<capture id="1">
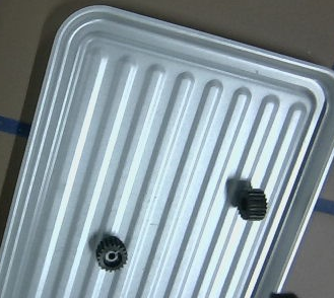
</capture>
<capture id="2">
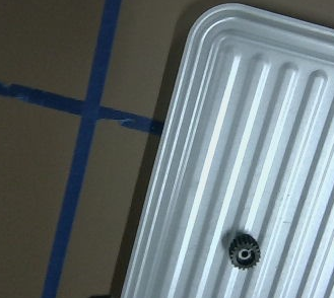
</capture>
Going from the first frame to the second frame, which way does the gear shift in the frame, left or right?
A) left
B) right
B
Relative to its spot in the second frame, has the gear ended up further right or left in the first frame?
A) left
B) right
A
